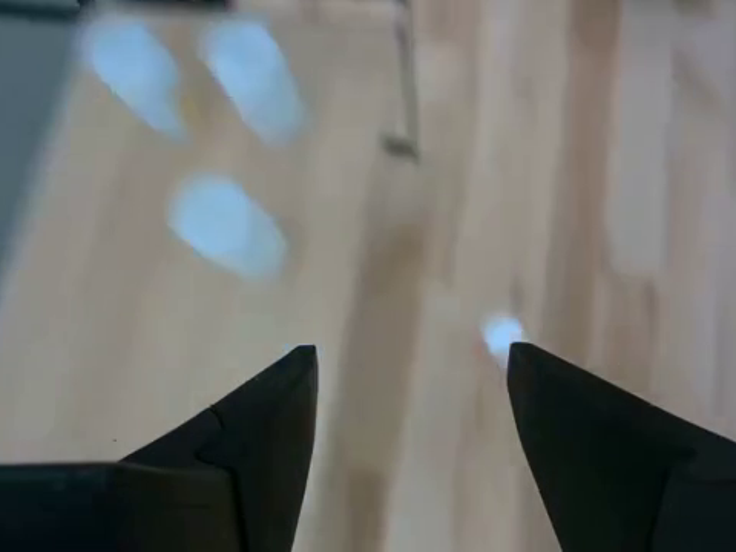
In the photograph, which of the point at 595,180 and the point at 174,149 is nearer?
the point at 174,149

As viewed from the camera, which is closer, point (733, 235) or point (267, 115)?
point (267, 115)

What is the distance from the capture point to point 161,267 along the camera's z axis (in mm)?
261

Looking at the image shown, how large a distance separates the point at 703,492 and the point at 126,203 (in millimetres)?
284

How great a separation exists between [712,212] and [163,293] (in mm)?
398

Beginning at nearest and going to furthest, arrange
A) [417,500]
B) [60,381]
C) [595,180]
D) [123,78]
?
[123,78] → [60,381] → [417,500] → [595,180]

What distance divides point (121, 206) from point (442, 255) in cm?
23.3

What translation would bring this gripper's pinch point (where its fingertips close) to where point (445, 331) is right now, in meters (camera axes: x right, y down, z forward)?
(0.050, 0.023, 0.275)

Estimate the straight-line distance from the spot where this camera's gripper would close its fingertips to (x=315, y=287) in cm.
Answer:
14.6

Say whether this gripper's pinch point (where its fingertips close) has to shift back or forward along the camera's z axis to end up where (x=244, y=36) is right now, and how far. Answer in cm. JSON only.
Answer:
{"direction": "forward", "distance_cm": 11.1}

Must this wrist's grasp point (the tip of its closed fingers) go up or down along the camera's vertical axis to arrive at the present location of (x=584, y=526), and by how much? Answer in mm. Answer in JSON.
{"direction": "down", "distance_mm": 18}

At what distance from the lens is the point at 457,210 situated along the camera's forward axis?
40.5 centimetres

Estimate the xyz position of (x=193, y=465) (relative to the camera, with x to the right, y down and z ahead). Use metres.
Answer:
(-0.020, 0.022, 0.058)

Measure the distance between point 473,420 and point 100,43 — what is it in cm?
32.5

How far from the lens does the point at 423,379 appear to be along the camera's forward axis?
14.88 inches

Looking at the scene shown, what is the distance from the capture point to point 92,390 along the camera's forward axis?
250mm

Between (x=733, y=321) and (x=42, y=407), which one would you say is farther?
(x=733, y=321)

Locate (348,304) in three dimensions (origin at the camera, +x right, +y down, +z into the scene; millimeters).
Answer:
(-9, 14, 246)

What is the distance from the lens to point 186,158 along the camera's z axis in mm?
274

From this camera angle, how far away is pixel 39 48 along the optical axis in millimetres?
1435

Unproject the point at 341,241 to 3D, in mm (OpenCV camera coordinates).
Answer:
(-14, -17, 254)

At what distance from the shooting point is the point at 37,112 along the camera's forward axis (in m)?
1.387

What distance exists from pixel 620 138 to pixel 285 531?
42.0cm

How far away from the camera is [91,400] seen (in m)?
0.248

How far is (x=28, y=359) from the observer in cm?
25.6

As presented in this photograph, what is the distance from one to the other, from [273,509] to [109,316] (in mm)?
221

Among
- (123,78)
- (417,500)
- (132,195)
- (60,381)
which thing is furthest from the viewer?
(417,500)
